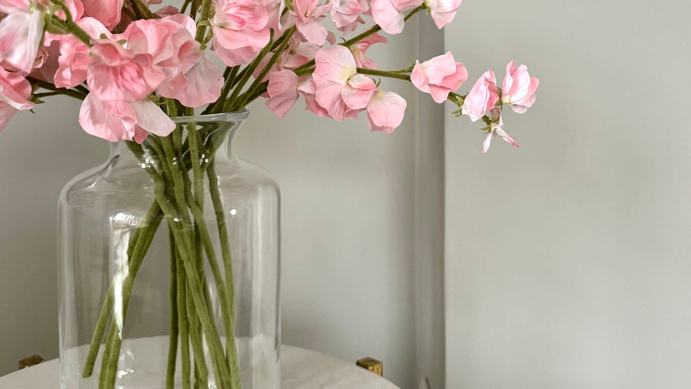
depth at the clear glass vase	77.9cm
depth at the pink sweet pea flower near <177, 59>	64.4cm
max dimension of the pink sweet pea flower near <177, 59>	7.4cm
